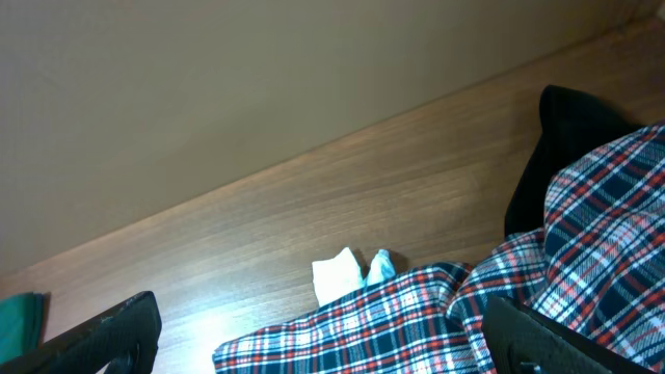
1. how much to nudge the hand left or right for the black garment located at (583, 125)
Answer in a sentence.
The lateral offset of the black garment located at (583, 125) from the gripper fingertips is 299 millimeters to the right.
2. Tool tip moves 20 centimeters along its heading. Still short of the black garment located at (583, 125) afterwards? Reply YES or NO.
YES.
